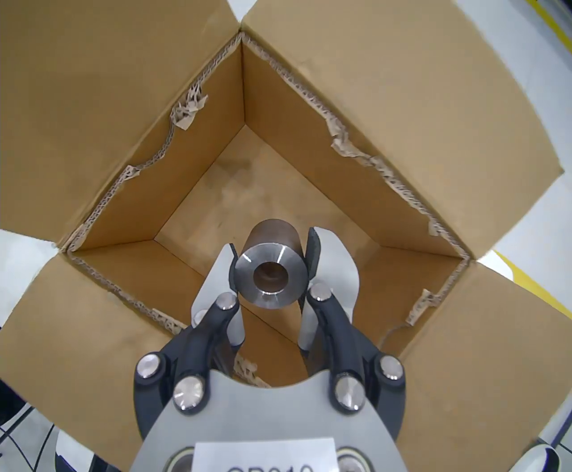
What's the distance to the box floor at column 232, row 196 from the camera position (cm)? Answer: Approx. 32.9 cm
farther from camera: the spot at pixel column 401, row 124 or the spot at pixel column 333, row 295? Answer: The spot at pixel column 401, row 124
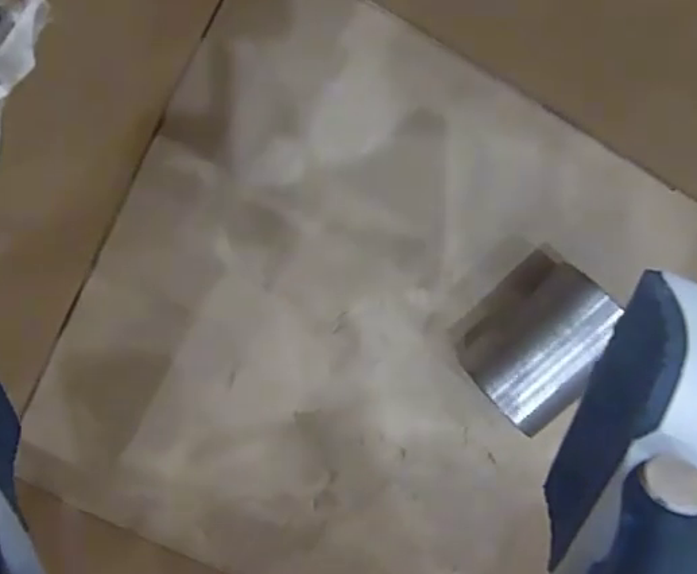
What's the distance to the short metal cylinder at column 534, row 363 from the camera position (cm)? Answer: Approx. 22.4 cm
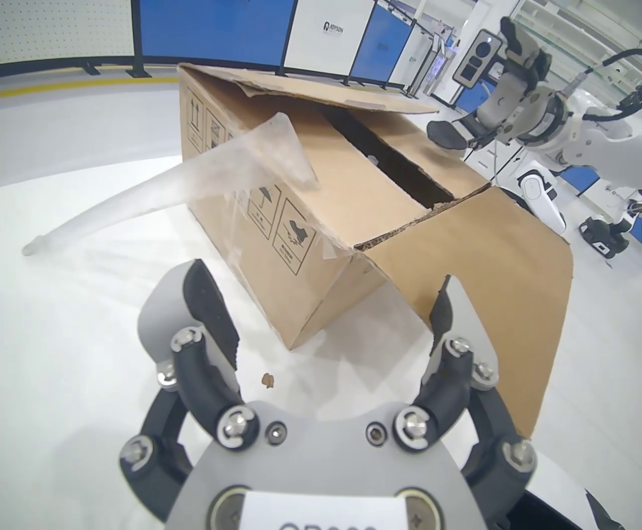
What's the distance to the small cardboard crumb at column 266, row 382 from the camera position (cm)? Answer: Approx. 22.2 cm
